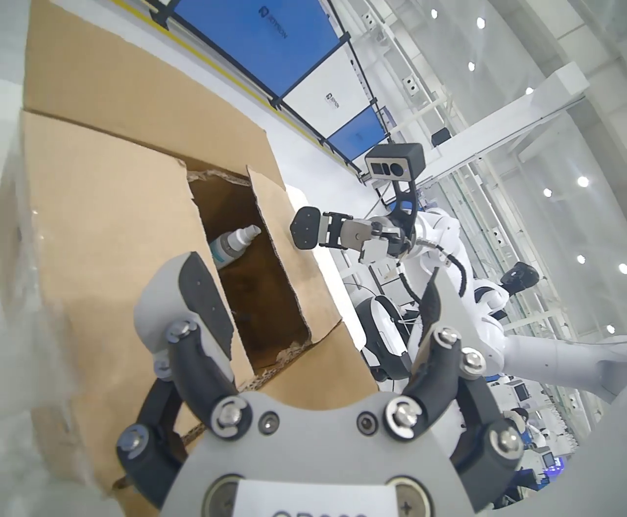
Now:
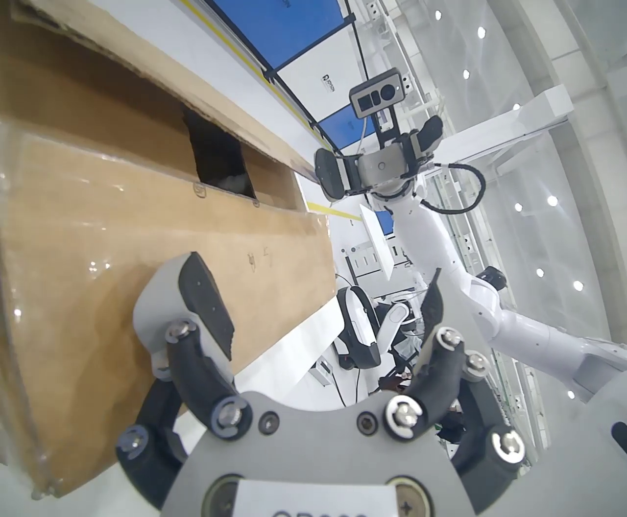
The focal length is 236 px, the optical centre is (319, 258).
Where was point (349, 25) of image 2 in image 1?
[346, 43]
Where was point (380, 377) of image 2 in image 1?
hidden
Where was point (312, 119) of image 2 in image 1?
[321, 136]
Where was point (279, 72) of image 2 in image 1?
[284, 99]
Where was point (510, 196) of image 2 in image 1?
[537, 181]
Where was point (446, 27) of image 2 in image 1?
[444, 23]
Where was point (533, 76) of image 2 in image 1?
[541, 58]
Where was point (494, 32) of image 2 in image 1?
[494, 20]
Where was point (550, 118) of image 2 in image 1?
[566, 97]
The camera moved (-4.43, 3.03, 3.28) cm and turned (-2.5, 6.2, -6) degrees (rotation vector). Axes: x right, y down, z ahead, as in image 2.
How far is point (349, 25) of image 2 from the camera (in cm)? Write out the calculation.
Match in image 1: (346, 43)
Lens distortion: too large to triangulate
Depth by eye ~ 228.8 cm
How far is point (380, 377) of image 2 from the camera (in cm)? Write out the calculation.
Match in image 1: hidden, so can't triangulate
Depth by eye ~ 258.2 cm
